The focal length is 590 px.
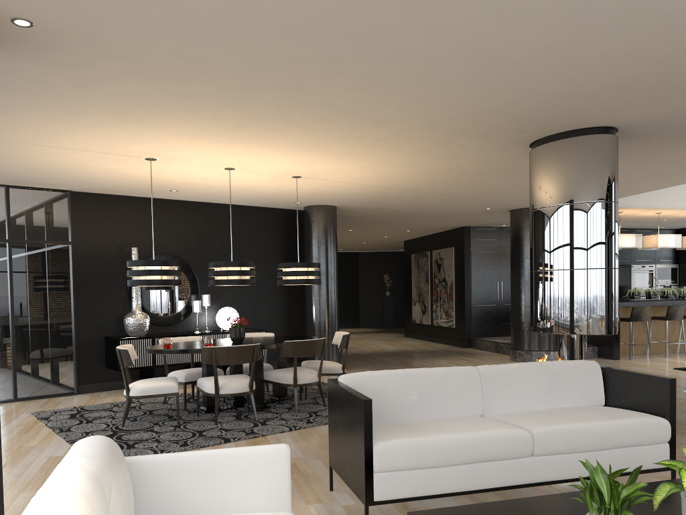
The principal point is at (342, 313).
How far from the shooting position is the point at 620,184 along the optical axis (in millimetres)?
8224

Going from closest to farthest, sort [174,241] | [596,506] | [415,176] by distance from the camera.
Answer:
1. [596,506]
2. [415,176]
3. [174,241]

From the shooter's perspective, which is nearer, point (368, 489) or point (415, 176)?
point (368, 489)

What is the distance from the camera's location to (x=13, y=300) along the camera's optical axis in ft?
24.5

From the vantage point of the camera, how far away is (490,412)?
3.97m

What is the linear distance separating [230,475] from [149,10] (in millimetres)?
2303

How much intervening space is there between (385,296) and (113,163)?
15.1m

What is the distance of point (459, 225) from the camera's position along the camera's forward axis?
13114 mm

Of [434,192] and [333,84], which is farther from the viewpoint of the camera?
[434,192]

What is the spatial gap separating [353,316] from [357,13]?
1824 cm

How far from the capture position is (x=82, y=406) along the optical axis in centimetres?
715

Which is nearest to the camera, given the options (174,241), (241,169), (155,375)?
(241,169)

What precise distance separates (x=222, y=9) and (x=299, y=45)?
0.57m

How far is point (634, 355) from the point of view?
37.4 ft

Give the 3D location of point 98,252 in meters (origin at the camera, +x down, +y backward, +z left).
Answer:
(-0.85, -8.13, 3.37)

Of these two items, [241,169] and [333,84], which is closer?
[333,84]

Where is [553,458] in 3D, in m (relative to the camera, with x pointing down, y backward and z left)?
(0.84, -3.46, -1.23)

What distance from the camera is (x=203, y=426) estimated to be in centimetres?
584

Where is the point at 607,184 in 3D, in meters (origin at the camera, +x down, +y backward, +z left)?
(-1.15, -5.24, -2.34)

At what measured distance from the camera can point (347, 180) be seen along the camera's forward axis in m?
7.51

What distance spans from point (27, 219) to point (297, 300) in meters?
4.27

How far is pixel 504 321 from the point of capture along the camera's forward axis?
13533 millimetres

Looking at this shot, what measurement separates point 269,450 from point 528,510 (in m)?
1.20
